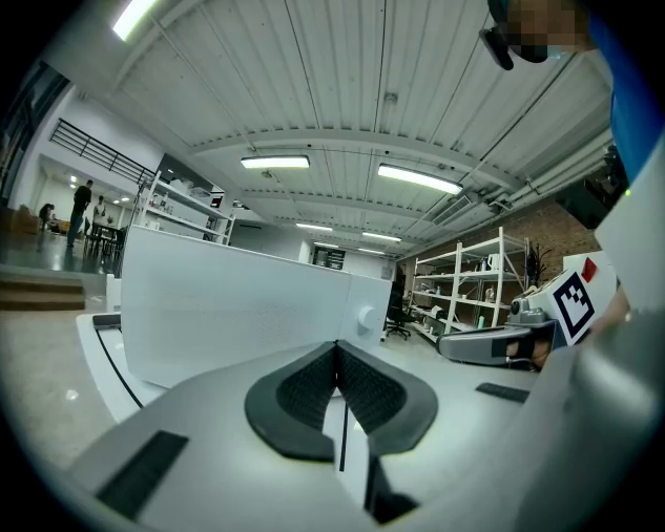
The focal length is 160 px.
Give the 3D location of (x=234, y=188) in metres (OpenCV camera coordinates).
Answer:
(-2.505, -1.992, 3.464)

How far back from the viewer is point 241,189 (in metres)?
3.69

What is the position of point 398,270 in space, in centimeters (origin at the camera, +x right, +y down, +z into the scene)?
(197.6, 12.8, 454.6)

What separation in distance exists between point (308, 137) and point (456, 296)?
3323mm

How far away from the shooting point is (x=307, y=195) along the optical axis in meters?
3.72

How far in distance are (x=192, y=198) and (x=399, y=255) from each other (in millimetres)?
5177

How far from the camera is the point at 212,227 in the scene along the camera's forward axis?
3277mm

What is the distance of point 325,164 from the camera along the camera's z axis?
98.26 inches

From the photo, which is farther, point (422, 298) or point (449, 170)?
point (422, 298)

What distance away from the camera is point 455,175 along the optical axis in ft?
6.25

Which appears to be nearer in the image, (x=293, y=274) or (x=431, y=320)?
(x=293, y=274)

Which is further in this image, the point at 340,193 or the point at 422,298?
the point at 422,298

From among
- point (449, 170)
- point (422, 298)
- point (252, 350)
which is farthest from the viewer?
point (422, 298)

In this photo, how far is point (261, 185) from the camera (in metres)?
3.48

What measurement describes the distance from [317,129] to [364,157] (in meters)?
0.84

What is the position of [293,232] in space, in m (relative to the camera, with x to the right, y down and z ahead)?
(-1.149, -0.995, 4.571)

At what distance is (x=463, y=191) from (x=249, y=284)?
3.30m

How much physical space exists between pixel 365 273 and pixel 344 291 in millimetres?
4554

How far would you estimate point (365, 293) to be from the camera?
0.27m

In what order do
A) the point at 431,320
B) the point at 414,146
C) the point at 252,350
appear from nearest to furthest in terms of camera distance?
the point at 252,350 → the point at 414,146 → the point at 431,320

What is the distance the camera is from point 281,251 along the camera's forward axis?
15.091ft

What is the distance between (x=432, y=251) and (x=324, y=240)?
328.6 centimetres

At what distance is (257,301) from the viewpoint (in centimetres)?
20.6
